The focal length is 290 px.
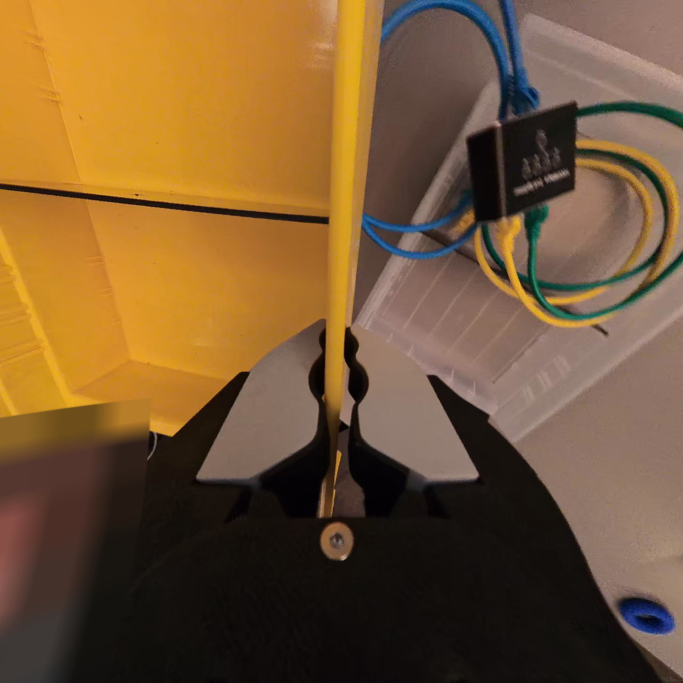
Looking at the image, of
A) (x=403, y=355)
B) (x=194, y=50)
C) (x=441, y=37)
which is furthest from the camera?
(x=441, y=37)

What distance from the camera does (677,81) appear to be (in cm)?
17.4

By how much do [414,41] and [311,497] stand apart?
15.70 inches

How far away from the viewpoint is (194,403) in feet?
0.672

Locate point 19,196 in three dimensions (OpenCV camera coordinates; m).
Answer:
(-0.177, -0.080, 0.158)

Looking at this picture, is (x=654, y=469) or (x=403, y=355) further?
(x=654, y=469)

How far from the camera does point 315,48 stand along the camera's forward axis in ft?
0.427

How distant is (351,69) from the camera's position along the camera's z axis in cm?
6.4

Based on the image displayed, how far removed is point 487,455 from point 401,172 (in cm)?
34.3

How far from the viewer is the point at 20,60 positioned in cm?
14.6

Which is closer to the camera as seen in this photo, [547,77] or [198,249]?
[198,249]

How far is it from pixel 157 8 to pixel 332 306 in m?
0.180

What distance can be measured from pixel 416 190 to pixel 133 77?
10.56 inches

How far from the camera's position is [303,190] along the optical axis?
156mm

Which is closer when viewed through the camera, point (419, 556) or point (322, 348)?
point (419, 556)

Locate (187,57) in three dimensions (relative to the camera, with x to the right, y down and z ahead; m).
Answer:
(-0.077, -0.143, 0.144)

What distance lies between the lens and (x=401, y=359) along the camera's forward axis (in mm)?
103

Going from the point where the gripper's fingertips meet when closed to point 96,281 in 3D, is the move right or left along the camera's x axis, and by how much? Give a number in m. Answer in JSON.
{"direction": "left", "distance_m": 0.169}

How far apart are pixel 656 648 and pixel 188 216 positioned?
97.9 cm

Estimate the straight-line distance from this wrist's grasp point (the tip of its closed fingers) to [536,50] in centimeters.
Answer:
24.4

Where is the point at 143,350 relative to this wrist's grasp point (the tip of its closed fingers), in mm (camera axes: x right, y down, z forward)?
(-157, 14, 84)

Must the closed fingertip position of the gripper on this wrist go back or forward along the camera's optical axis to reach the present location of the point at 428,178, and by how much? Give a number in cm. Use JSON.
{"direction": "forward", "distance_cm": 17.7}

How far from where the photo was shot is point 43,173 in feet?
0.533

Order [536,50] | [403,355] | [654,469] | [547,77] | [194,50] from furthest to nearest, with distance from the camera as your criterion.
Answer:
1. [654,469]
2. [547,77]
3. [536,50]
4. [194,50]
5. [403,355]

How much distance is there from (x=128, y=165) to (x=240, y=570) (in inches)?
8.48

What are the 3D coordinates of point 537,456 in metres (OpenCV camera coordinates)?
(0.283, 0.167, 0.414)

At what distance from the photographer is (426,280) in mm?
369
